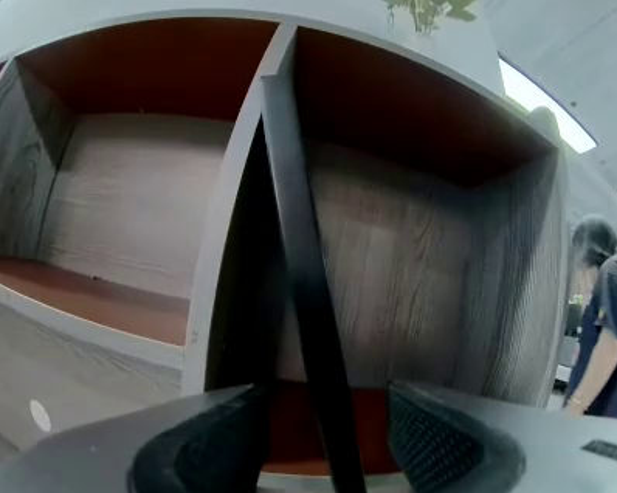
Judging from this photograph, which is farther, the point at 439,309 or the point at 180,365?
the point at 439,309

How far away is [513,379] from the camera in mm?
147

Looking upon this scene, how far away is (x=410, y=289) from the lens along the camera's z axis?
24.7cm

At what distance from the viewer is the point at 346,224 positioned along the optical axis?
0.25 metres

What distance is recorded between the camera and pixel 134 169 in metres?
0.24

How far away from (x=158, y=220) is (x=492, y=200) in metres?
0.38

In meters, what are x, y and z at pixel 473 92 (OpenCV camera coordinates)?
(0.121, -0.122, 0.139)

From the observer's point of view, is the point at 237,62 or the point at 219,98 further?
the point at 219,98

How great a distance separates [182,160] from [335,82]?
0.598 feet

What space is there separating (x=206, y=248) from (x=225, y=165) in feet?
0.14

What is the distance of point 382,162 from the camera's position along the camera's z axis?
0.27 meters

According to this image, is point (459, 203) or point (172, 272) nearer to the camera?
point (172, 272)

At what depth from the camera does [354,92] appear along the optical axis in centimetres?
18.0

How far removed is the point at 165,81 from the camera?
196 mm

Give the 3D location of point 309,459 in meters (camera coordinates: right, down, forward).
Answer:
(-0.003, 0.125, 0.106)

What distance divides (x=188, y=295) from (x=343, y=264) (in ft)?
0.54

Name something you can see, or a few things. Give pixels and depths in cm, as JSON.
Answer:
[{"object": "grey wooden shelf", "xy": [521, 279], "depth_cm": 17.0}]

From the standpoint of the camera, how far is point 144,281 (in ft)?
0.74
